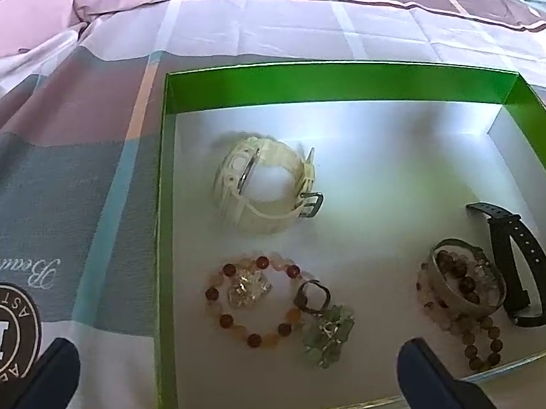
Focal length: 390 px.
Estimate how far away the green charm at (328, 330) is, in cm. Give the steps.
Physical size ~ 3.6 cm
Edges: (313, 363), (341, 304)
Size in the image = sqrt((341 - 313)**2 + (363 - 304)**2) = 65 px
Depth = focal length * physical size / size in the image = 390 * 3.6 / 65 = 21.6 cm
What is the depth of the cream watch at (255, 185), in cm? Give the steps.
Physical size ~ 6.7 cm
Edges: (213, 195), (314, 173)
Size in the image = sqrt((314 - 213)**2 + (195 - 173)**2) = 103 px
Depth = focal length * physical size / size in the image = 390 * 6.7 / 103 = 25.4 cm
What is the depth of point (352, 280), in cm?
23.1
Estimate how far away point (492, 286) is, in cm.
21.6
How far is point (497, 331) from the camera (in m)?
0.20
